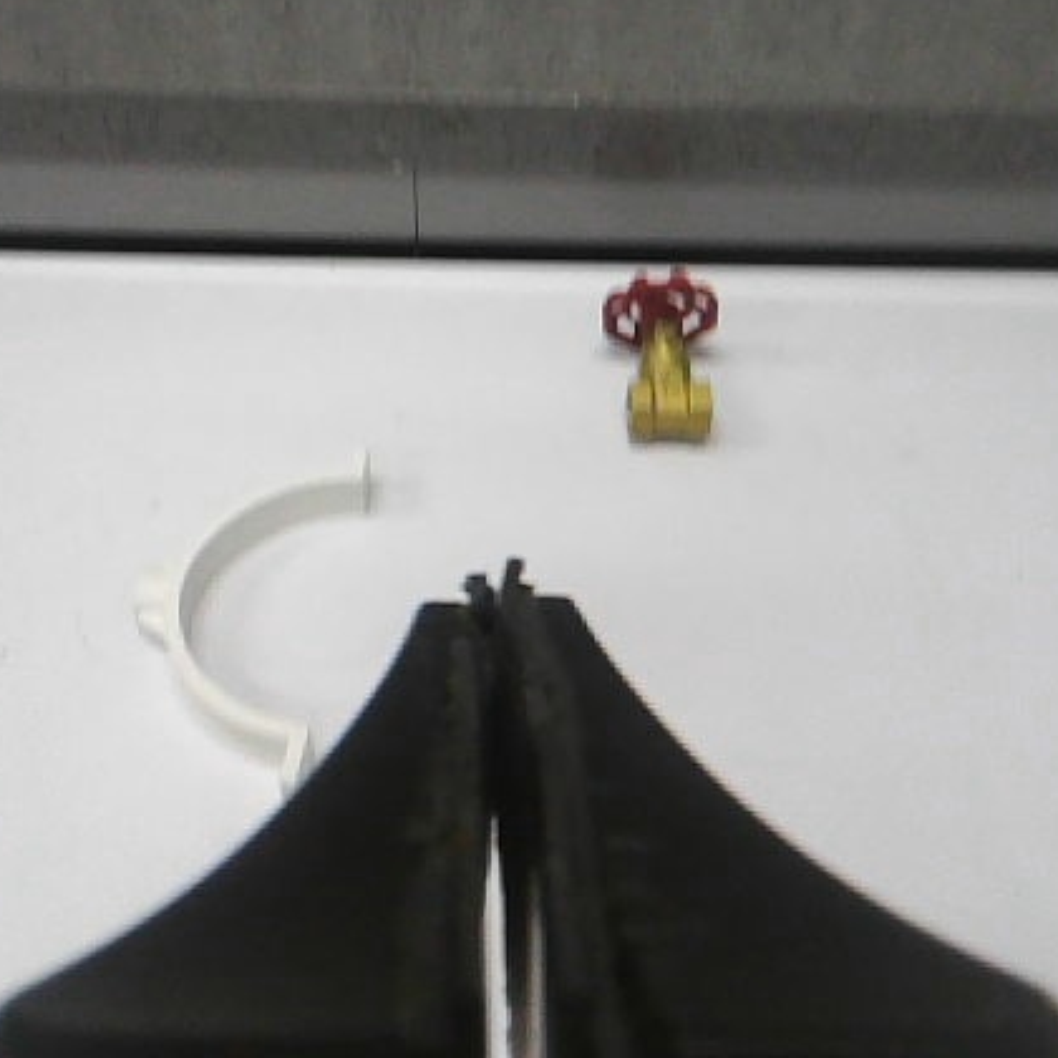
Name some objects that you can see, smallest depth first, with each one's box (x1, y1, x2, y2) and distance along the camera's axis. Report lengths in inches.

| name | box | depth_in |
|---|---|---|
| white curved plastic part | [136, 453, 373, 794] | 17.4 |
| brass valve with red handle | [602, 267, 718, 441] | 21.4 |

